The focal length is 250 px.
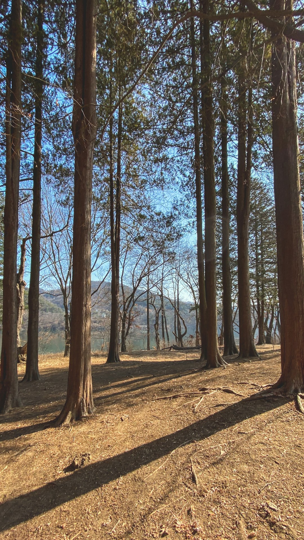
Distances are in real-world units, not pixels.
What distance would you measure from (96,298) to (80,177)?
16270 mm

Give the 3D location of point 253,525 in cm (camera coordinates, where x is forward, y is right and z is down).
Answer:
(166, 67, 169)

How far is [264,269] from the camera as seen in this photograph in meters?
14.6

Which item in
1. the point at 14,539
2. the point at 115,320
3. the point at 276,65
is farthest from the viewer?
the point at 115,320

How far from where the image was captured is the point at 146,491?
2119 millimetres

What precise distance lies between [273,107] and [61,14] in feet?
17.6

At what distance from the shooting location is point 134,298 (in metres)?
22.4

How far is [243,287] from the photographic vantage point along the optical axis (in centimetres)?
752

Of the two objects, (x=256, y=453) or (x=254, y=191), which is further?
(x=254, y=191)

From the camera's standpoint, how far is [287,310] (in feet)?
11.7

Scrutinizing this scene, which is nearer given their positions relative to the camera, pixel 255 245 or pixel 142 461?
pixel 142 461

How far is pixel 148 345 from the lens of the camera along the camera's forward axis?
2072 centimetres

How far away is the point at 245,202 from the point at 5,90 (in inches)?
260

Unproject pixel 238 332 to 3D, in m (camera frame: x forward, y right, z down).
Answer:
(7.84, 2.71, 1.97)

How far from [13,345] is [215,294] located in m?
4.32

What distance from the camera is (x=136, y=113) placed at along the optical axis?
7.10 metres

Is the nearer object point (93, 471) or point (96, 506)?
point (96, 506)

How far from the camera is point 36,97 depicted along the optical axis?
5.97 metres

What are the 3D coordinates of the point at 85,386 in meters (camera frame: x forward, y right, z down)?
(3.72, -0.98, 1.73)

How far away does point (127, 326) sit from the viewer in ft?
68.9

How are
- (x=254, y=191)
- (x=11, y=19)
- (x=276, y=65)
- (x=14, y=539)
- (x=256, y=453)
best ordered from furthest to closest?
(x=254, y=191)
(x=11, y=19)
(x=276, y=65)
(x=256, y=453)
(x=14, y=539)

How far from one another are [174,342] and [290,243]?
2835cm

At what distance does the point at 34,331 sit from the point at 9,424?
3543 mm
